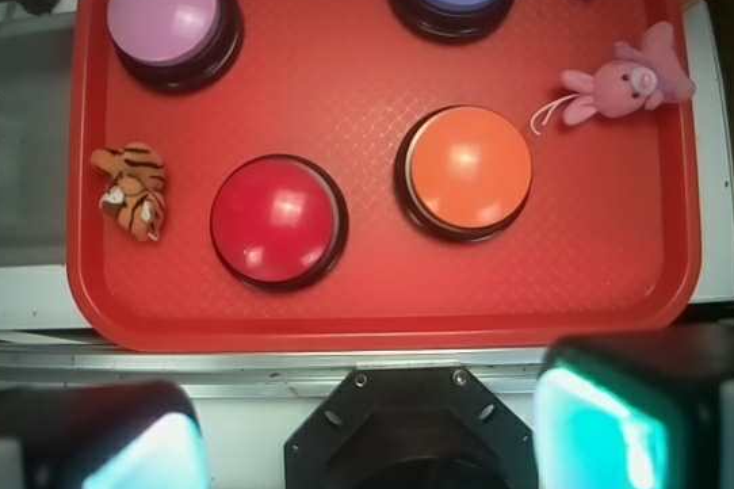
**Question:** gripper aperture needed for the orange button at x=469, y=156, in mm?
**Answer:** 75 mm

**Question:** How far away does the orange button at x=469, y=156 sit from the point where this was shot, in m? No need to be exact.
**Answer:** 0.26 m

